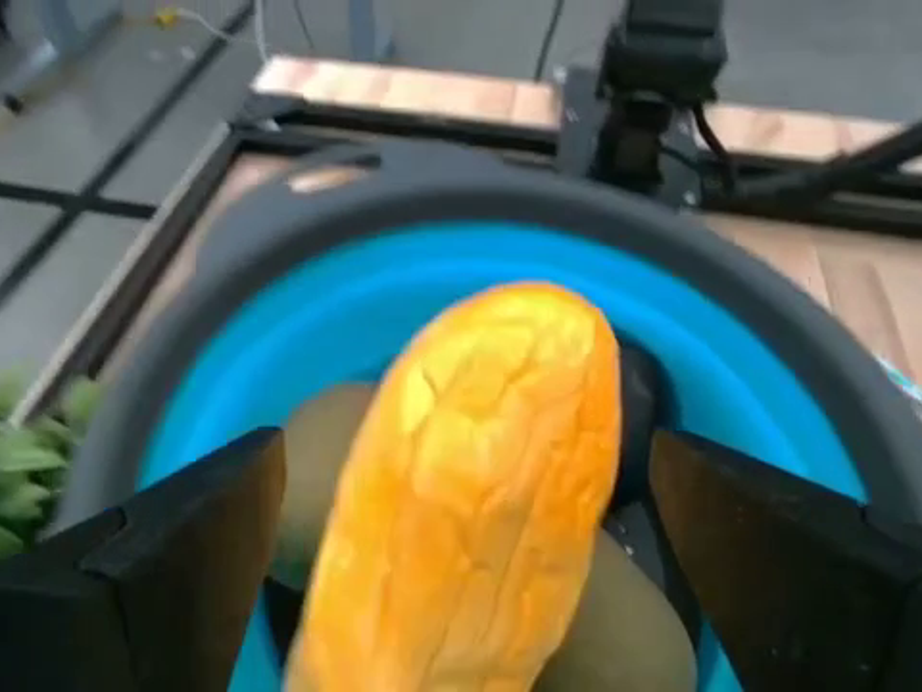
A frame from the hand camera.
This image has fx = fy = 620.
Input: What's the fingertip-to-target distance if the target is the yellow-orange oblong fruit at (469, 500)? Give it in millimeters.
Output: 11 mm
